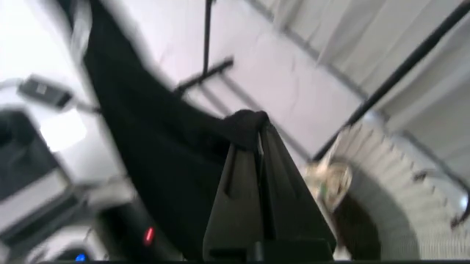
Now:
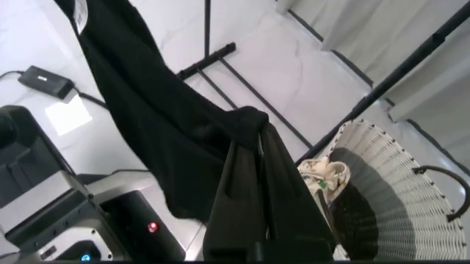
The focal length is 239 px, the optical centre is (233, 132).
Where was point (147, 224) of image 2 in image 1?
[143, 233]
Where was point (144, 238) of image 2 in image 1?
[138, 250]
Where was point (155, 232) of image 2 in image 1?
[151, 241]
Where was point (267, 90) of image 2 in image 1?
[265, 103]
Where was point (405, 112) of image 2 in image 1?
[400, 124]
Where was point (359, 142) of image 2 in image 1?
[359, 148]
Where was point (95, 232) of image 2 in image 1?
[88, 236]
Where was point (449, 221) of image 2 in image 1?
[452, 228]
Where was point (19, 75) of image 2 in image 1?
[19, 84]
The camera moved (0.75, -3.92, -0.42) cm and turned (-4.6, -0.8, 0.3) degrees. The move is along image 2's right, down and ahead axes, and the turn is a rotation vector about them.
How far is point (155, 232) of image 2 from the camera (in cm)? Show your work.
Same point in image 1: (151, 241)
Lens distortion: small
Corrected for the turn = (151, 241) rotated by (4.6, 0.8, -0.3) degrees = (158, 219)
Shift in y = 219 - 232 = -13 px
Pixels from centre = 219 - 132 = 87 px
Depth = (focal length * move down - pixels from centre * move ahead) / shift = (239 * (-3.92) - 87 * (-0.42)) / (-13) = (-936.88 - (-36.54)) / (-13) = -900.34 / (-13) = 69.3 cm
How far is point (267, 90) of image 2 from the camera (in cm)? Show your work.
Same point in image 1: (265, 103)
Lens distortion: small
Corrected for the turn = (265, 103) rotated by (4.6, 0.8, -0.3) degrees = (269, 83)
Shift in y = 83 - 90 = -7 px, too small to triangulate
Estimated depth ≈ 127.4 cm
